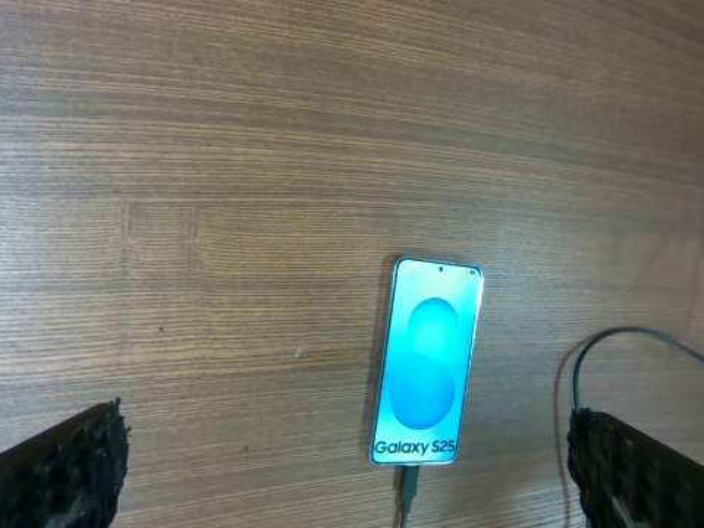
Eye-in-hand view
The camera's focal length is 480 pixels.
distance from pixel column 49, row 301 to pixel column 282, row 385 (millimeters)	144
3D dist pixel column 537, row 30 to pixel column 675, row 157 (millimeters)	180
depth reading for pixel column 701, row 484 (millimeters)	65
pixel column 468, row 382 z distance from camera (millimeters)	359
camera-nearest of pixel column 537, row 30 and pixel column 282, row 385	pixel column 282, row 385
pixel column 676, row 430 compared to pixel column 49, row 301, nearer	pixel column 49, row 301
